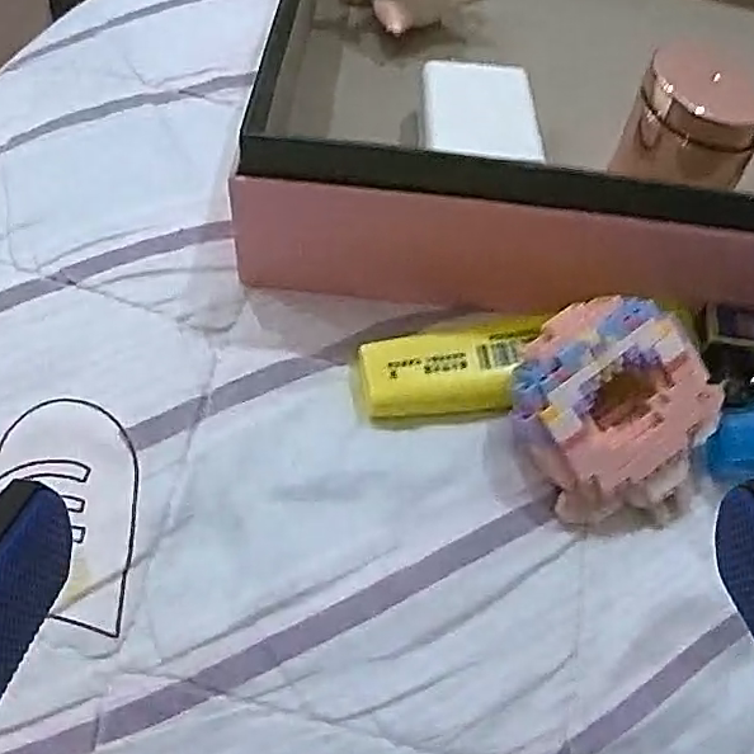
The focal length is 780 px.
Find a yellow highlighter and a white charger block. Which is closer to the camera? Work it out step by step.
Yellow highlighter: at (443, 373), depth ≈ 21.4 cm
White charger block: at (479, 109), depth ≈ 26.4 cm
Comparison: 21.4 < 26.4
Closer: yellow highlighter
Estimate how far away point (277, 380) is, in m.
0.219
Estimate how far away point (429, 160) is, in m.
0.202
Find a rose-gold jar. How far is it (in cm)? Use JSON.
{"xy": [697, 121], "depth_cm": 23.1}
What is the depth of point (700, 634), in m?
0.180
